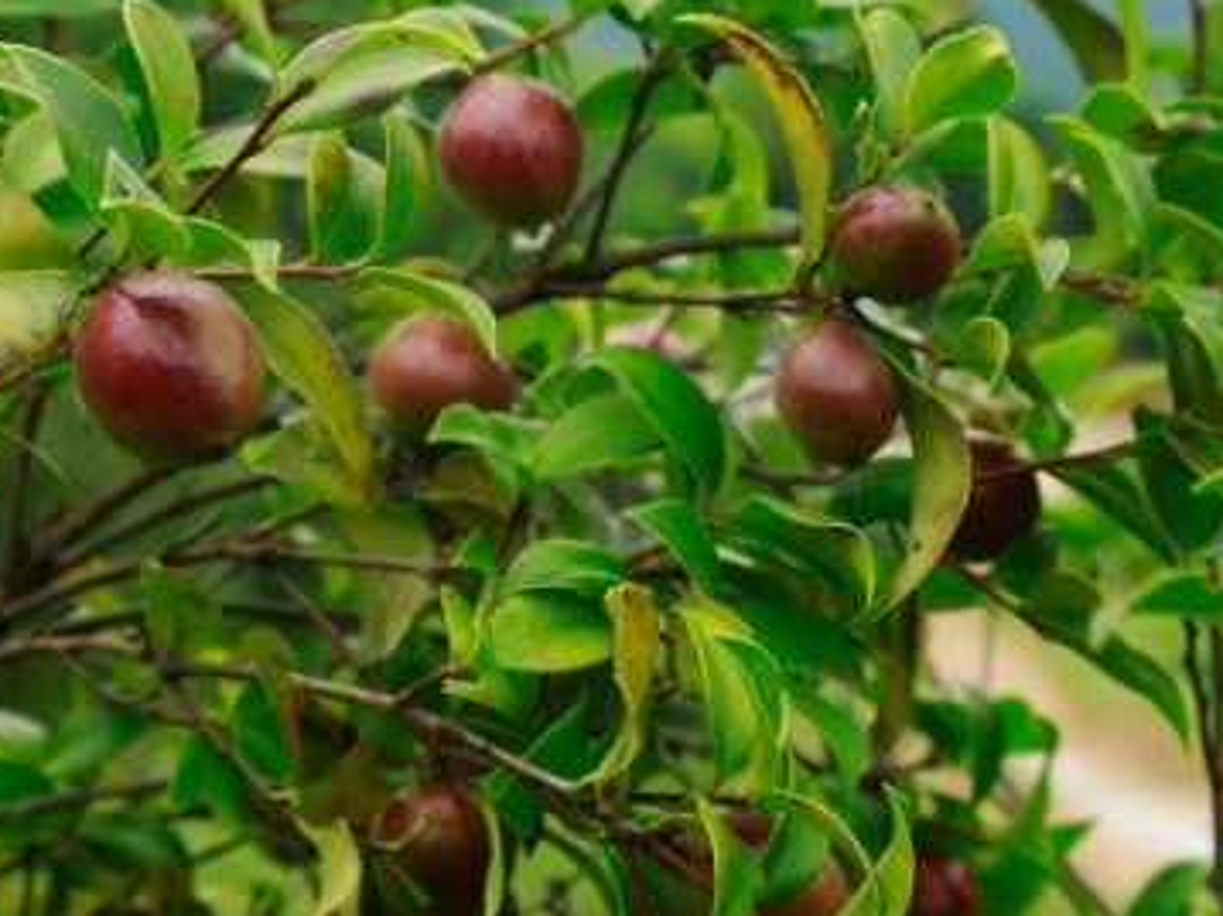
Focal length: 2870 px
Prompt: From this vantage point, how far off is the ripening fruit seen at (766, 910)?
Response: approximately 55.9cm

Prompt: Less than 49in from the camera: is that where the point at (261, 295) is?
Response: yes

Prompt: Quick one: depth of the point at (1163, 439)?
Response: approximately 56.4cm

